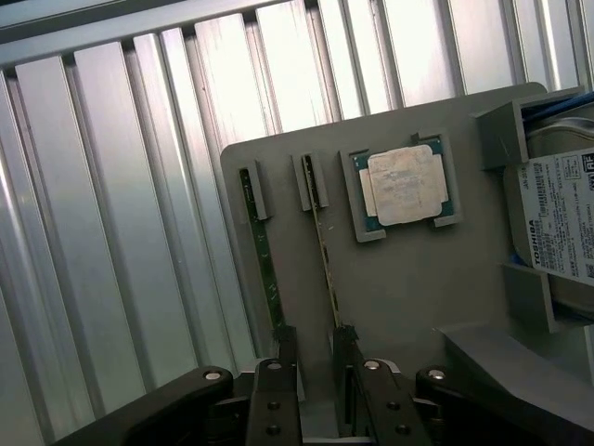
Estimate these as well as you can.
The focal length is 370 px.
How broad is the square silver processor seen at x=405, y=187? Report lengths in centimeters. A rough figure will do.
~4 cm
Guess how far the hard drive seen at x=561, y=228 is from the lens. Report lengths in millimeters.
~177 mm
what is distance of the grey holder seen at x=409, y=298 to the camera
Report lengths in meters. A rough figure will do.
~0.23 m
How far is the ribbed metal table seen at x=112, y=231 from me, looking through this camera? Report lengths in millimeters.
~240 mm
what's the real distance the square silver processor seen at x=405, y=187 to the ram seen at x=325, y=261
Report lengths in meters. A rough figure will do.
~0.06 m
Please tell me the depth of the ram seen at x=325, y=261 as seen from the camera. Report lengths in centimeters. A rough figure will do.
~22 cm
